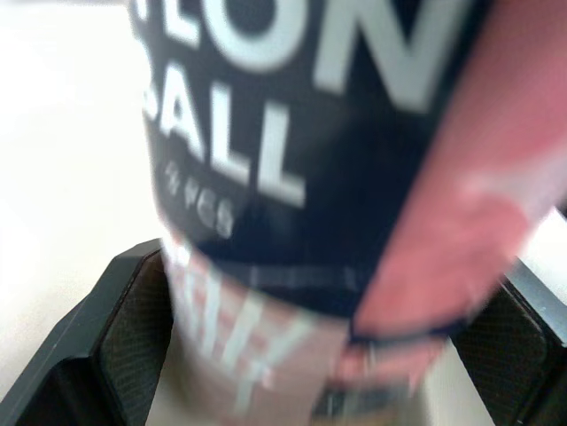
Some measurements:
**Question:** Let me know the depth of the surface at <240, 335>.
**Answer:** The depth is 61 millimeters.

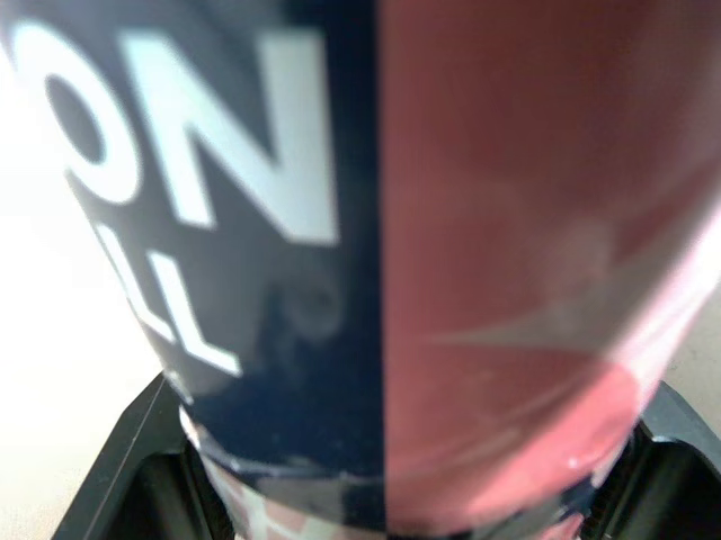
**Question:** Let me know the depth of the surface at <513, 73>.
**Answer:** The depth is 37 millimeters.

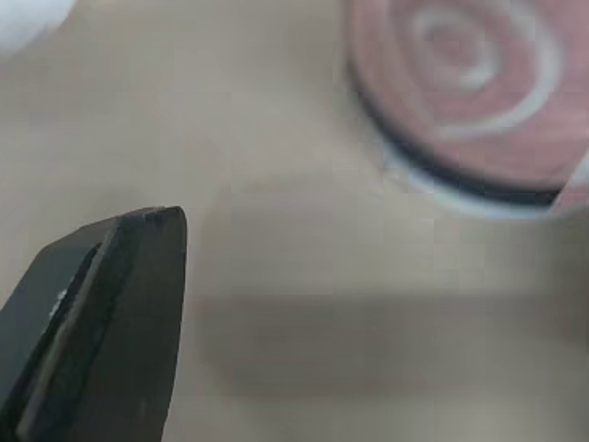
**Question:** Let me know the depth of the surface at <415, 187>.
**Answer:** The depth is 103 millimeters.

